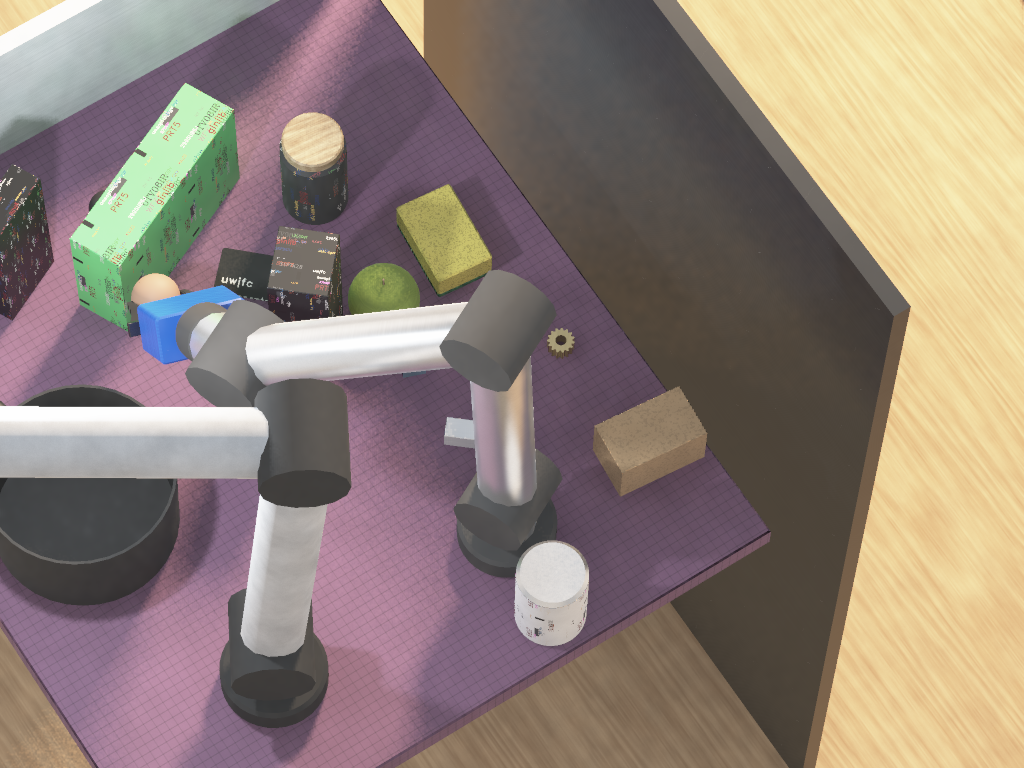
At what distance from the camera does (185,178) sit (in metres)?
4.82

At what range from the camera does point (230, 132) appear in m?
4.88

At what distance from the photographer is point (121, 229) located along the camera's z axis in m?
4.79

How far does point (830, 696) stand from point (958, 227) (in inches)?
26.43

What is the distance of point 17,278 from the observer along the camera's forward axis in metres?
4.86

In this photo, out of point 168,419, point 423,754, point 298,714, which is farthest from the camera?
point 423,754

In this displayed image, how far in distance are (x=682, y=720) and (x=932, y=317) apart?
0.64 m

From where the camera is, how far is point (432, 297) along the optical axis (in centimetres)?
493.5

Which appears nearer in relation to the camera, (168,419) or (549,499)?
(168,419)

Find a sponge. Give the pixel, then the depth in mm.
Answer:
(444, 240), 4920 mm

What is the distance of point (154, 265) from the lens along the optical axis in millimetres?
4878

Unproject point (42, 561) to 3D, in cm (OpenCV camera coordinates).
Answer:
(-47.2, 17.9, 468.1)

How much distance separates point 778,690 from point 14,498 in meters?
1.11

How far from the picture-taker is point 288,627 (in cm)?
454.4

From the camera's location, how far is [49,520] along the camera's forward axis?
4.82m

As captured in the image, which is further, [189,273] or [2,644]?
[2,644]

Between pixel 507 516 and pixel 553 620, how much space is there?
117 millimetres

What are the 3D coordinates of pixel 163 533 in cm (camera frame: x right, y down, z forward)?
(-35.4, 15.2, 473.0)

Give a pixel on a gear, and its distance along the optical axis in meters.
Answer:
(560,338), 4.909 meters
